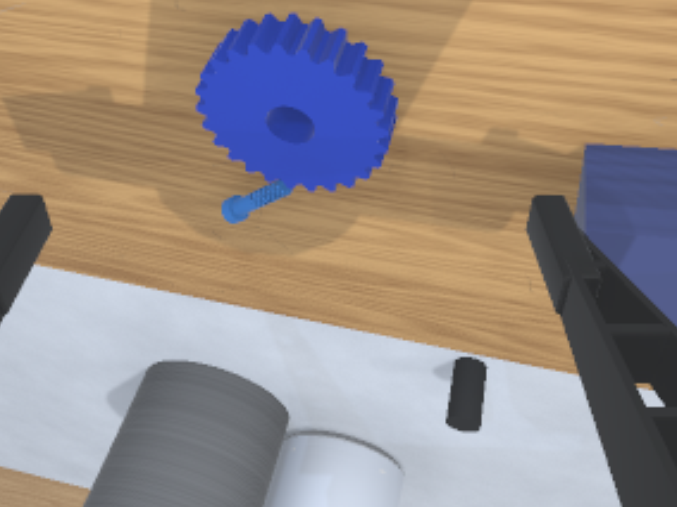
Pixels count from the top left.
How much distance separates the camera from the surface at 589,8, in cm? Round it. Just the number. 15
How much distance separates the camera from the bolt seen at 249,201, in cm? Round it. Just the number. 23
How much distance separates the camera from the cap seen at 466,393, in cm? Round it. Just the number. 28
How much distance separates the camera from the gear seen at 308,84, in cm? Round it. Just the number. 17
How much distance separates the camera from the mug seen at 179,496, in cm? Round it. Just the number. 33
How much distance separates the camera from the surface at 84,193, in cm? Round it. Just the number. 26
